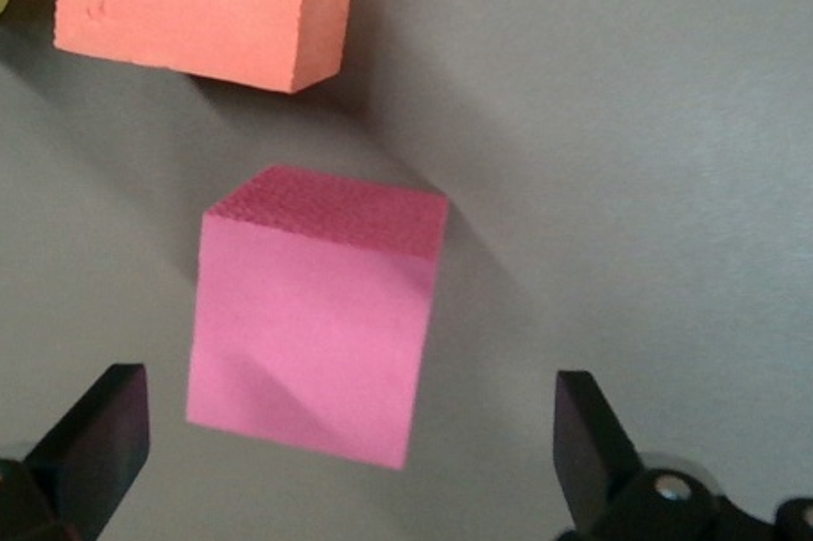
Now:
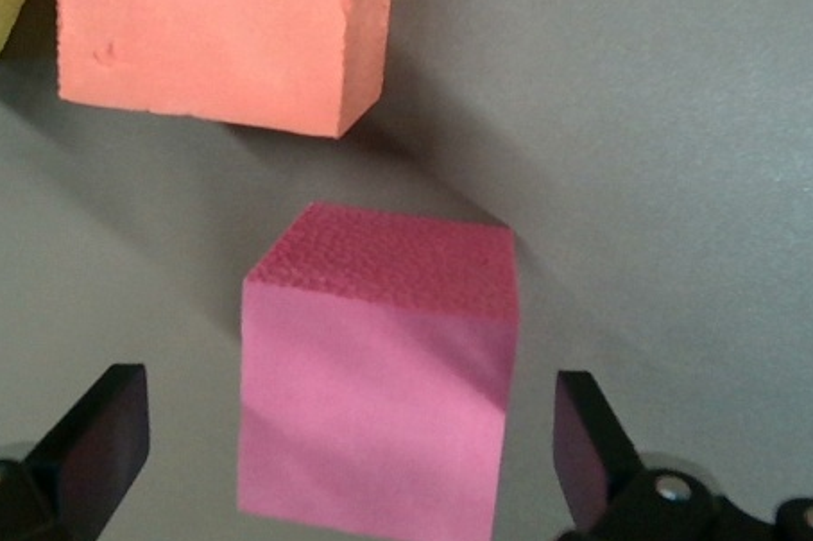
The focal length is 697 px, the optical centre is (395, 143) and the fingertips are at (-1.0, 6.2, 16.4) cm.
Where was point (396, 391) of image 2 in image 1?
[329, 317]
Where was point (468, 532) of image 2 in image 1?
[385, 447]
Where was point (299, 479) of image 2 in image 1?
[242, 393]
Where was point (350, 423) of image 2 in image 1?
[288, 344]
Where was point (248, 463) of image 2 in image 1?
[198, 376]
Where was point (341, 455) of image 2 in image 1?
[278, 373]
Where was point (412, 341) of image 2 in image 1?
[345, 273]
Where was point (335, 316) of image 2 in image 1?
[280, 248]
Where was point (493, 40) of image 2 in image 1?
[439, 28]
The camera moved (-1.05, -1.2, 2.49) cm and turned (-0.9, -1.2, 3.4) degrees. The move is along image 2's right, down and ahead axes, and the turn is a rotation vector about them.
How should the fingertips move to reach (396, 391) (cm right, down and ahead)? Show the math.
In image 1: (329, 317)
Lens distortion: small
Corrected for the turn = (329, 317) rotated by (0.9, 1.2, -3.4) degrees = (354, 308)
Parallax in y = 308 - 391 = -83 px
Pixels from centre = 308 - 143 = 165 px
Depth = (focal length * move down - pixels from centre * move ahead) / parallax = (697 * (-1.2) - 165 * 2.49) / (-83) = (-836.4 - 410.85) / (-83) = -1247.25 / (-83) = 15.0 cm
Right of the camera = (x - centre x) * depth / focal length = (396 - 395) * 15.0 / 697 = 0.0 cm
Down from the camera = (y - centre y) * depth / focal length = (391 - 143) * 15.0 / 697 = 5.3 cm
Offset = (right, down, depth) - fingertips = (0.0, 5.3, 15.0) - (-1.0, 6.2, 16.4) = (1.0, -0.9, -1.4) cm
Between the fingers? yes
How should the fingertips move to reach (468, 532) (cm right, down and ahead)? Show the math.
In image 1: (385, 447)
Lens distortion: small
Corrected for the turn = (385, 447) rotated by (0.9, 1.2, -3.4) degrees = (417, 434)
Parallax in y = 434 - 532 = -98 px
Pixels from centre = 434 - 143 = 291 px
Depth = (focal length * move down - pixels from centre * move ahead) / parallax = (697 * (-1.2) - 291 * 2.49) / (-98) = (-836.4 - 724.59) / (-98) = -1560.99 / (-98) = 15.9 cm
Right of the camera = (x - centre x) * depth / focal length = (468 - 395) * 15.9 / 697 = 1.7 cm
Down from the camera = (y - centre y) * depth / focal length = (532 - 143) * 15.9 / 697 = 8.9 cm
Offset = (right, down, depth) - fingertips = (1.7, 8.9, 15.9) - (-1.0, 6.2, 16.4) = (2.7, 2.7, -0.5) cm
Between the fingers? no
